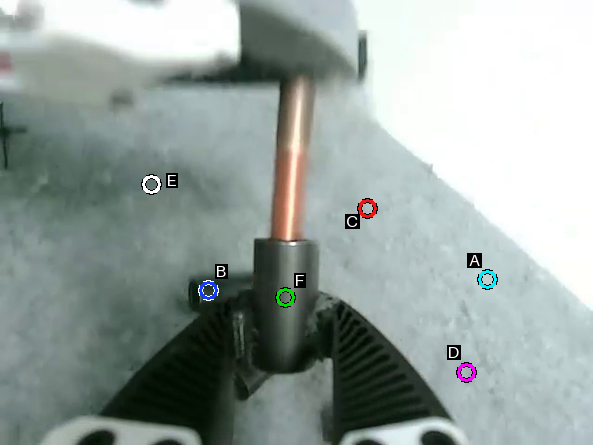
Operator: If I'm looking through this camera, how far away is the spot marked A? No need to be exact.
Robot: Depth: 34 cm.
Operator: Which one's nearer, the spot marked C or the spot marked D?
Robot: The spot marked D is in front.
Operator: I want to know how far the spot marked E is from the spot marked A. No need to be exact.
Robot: roughly 27 cm
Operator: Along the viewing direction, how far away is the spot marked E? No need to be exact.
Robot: The spot marked E sits about 26 cm away.
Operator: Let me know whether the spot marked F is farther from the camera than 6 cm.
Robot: Yes
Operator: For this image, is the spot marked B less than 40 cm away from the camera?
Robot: Yes
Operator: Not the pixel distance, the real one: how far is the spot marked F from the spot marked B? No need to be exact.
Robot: I'd say 11 cm.
